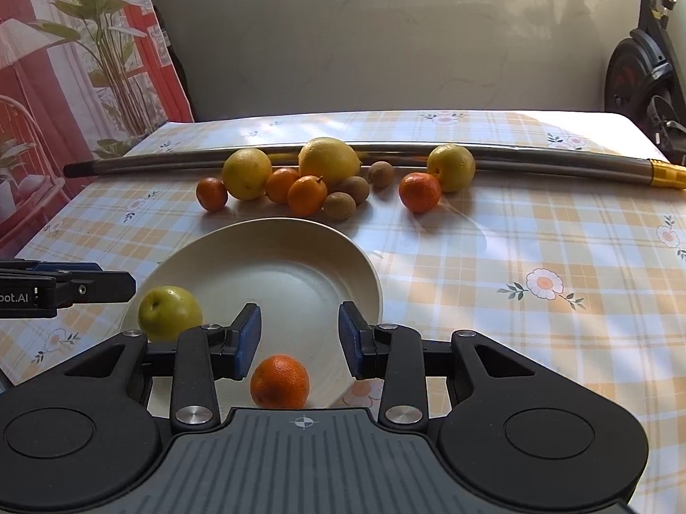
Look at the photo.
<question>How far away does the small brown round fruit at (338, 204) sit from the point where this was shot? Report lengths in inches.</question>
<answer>12.8 inches</answer>
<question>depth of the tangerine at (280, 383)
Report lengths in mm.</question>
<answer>180 millimetres</answer>
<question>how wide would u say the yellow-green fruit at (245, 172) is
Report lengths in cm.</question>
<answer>5.0 centimetres</answer>
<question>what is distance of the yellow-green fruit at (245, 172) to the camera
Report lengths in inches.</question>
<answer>14.5 inches</answer>
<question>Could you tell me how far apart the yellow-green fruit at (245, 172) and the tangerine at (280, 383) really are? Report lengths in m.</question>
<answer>0.239 metres</answer>
